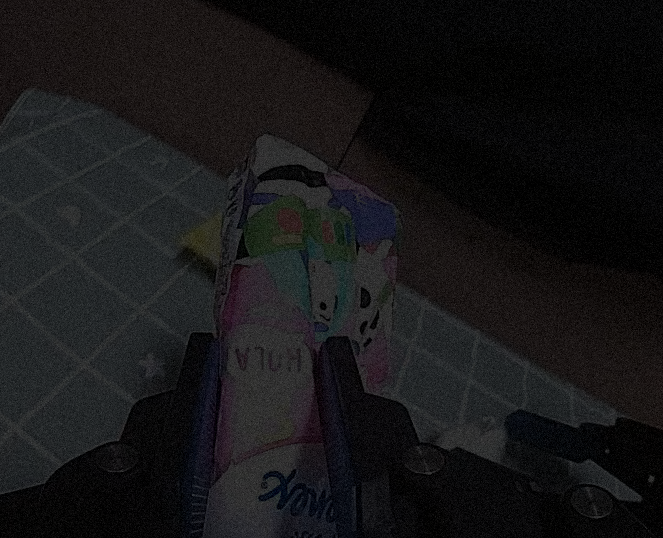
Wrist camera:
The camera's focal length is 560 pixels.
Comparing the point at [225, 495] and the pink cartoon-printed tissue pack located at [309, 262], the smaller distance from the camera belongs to the point at [225, 495].
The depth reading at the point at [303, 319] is 11.7 centimeters.
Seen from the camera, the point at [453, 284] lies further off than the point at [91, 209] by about 9.9 centimeters.
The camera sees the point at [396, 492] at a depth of 7.8 centimeters.
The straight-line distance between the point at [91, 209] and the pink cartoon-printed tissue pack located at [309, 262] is 23.3 centimeters.
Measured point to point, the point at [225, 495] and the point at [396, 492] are 3.5 centimeters apart.
